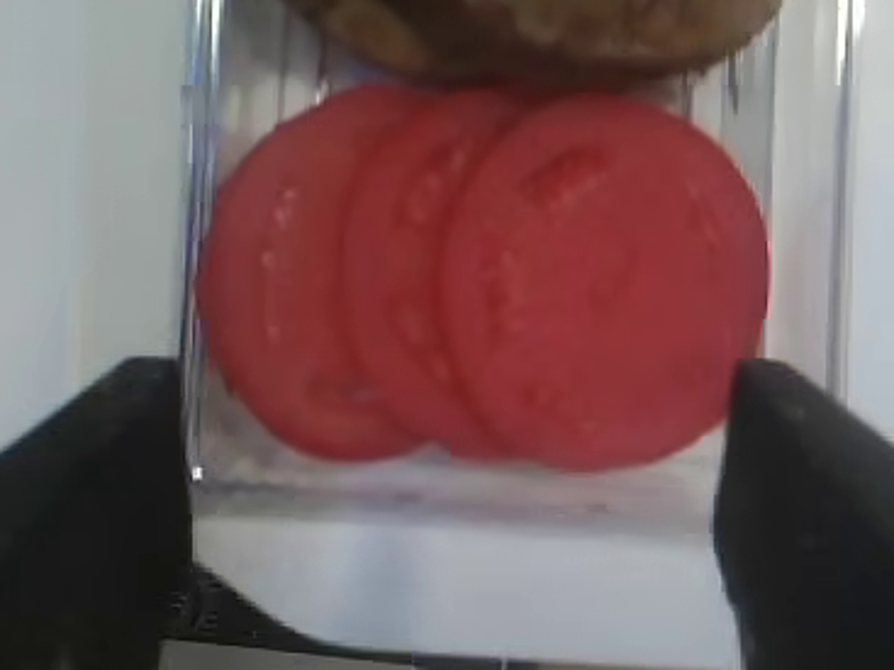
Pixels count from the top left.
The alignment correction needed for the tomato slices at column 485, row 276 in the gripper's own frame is 0.007 m to the right and 0.039 m down.
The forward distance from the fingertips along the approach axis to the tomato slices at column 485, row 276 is 0.124 m.
